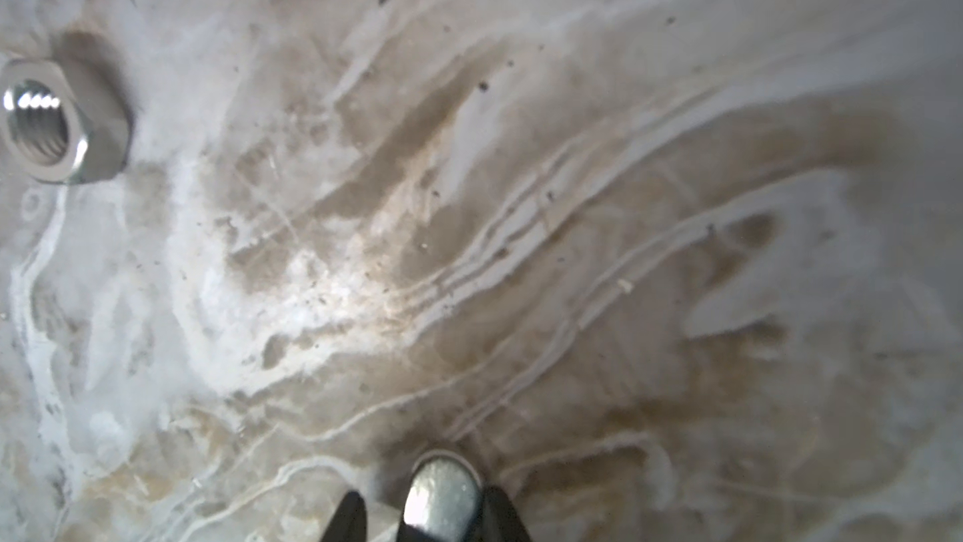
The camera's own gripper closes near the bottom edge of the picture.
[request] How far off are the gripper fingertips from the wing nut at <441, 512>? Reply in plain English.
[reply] The wing nut at <441, 512> is located 3 millimeters from the end effector's fingertips.
